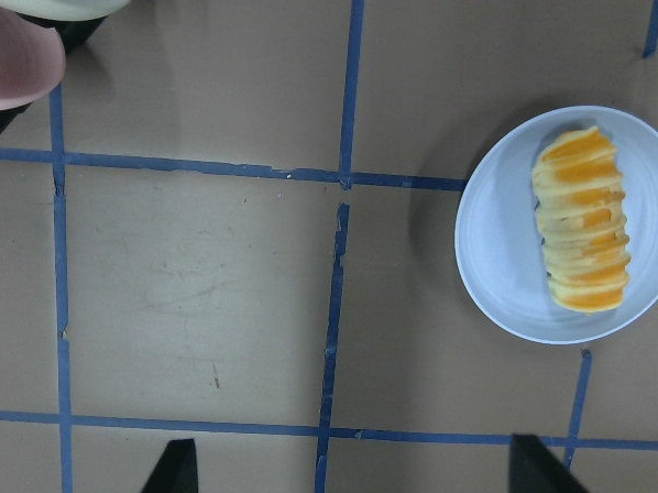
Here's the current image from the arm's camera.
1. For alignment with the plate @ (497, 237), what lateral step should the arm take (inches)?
It's 5.9 in right.
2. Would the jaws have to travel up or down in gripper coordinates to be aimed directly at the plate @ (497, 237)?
The gripper should go up.
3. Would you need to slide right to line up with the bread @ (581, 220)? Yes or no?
Yes
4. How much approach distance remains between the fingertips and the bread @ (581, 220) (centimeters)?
25.2 cm along the approach axis.
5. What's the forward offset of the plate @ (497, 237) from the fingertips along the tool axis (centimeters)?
29.4 cm more.
